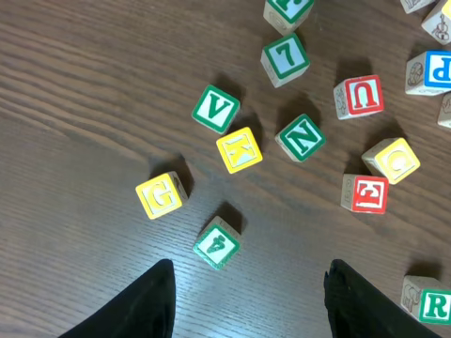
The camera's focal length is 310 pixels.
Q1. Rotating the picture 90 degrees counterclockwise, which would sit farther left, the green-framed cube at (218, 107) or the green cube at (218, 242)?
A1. the green-framed cube

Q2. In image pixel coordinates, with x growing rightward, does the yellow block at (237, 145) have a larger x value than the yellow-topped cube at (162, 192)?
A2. yes

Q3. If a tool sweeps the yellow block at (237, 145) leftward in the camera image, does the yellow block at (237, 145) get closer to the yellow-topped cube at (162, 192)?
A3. yes

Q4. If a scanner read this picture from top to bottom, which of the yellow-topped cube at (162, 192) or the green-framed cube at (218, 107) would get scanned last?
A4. the yellow-topped cube

